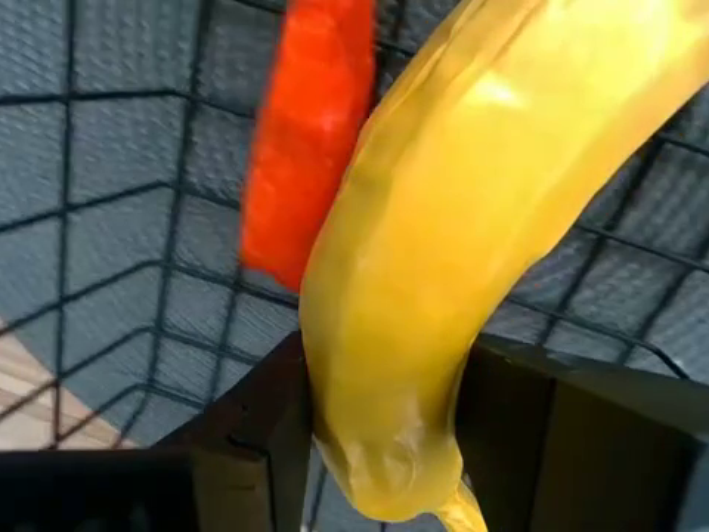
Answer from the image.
1. The spot at pixel [343, 76] vs the spot at pixel [384, 253]: is the first one nearer the camera?
Nope.
2. distance from camera to the banana seen at [470, 222]? In cm, please. A rough figure will do.
8 cm.
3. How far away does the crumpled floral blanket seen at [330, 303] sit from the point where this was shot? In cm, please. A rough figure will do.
Can't see any crumpled floral blanket.
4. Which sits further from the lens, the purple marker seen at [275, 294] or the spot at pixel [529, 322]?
Not in view.
